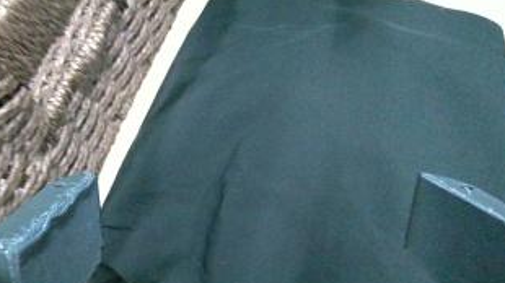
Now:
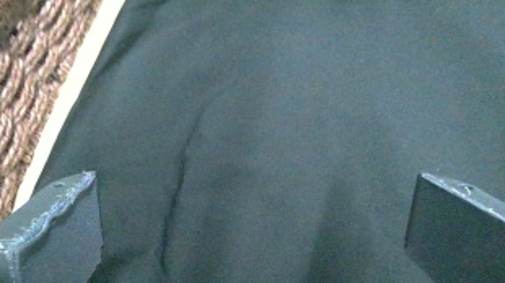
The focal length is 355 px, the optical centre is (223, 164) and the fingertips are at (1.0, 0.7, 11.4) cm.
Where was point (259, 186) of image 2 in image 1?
[284, 205]
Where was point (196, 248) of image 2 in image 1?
[233, 252]
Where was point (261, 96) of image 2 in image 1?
[286, 133]
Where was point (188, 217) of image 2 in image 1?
[226, 228]
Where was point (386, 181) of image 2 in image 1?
[389, 203]
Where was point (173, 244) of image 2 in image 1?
[214, 250]
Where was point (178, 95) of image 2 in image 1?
[219, 131]
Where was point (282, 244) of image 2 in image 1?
[302, 251]
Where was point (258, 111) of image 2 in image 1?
[283, 145]
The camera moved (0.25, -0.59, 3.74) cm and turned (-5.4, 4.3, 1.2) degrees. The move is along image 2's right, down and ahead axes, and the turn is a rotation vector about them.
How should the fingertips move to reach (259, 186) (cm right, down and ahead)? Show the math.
Match in image 1: (284, 205)
Lens distortion: small
Corrected for the turn = (284, 205) rotated by (5.4, -4.3, -1.2) degrees = (257, 170)
Parallax in y = 170 − 186 = -16 px
Pixels from centre = 170 − 164 = 6 px
Depth = (focal length × move down − pixels from centre × move ahead) ÷ parallax = (355 × (-0.59) − 6 × 3.74) ÷ (-16) = (-209.45 − 22.44) ÷ (-16) = -231.89 ÷ (-16) = 14.5 cm
Right of the camera = (x − centre x) × depth ÷ focal length = (259 − 223) × 14.5 ÷ 355 = 1.5 cm
Down from the camera = (y − centre y) × depth ÷ focal length = (186 − 164) × 14.5 ÷ 355 = 0.9 cm
From the fingertips = (right, down, depth) − fingertips = (1.5, 0.9, 14.5) − (1.0, 0.7, 11.4) = (0.5, 0.2, 3.1) cm
Between the fingers? no
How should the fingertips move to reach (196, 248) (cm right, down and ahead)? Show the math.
Match in image 1: (233, 252)
Lens distortion: small
Corrected for the turn = (233, 252) rotated by (5.4, -4.3, -1.2) degrees = (208, 217)
Parallax in y = 217 − 248 = -31 px
Pixels from centre = 217 − 164 = 53 px
Depth = (focal length × move down − pixels from centre × move ahead) ÷ parallax = (355 × (-0.59) − 53 × 3.74) ÷ (-31) = (-209.45 − 198.22) ÷ (-31) = -407.67 ÷ (-31) = 13.2 cm
Right of the camera = (x − centre x) × depth ÷ focal length = (196 − 223) × 13.2 ÷ 355 = -1.0 cm
Down from the camera = (y − centre y) × depth ÷ focal length = (248 − 164) × 13.2 ÷ 355 = 3.1 cm
From the fingertips = (right, down, depth) − fingertips = (-1.0, 3.1, 13.2) − (1.0, 0.7, 11.4) = (-2.0, 2.4, 1.8) cm
Between the fingers? no
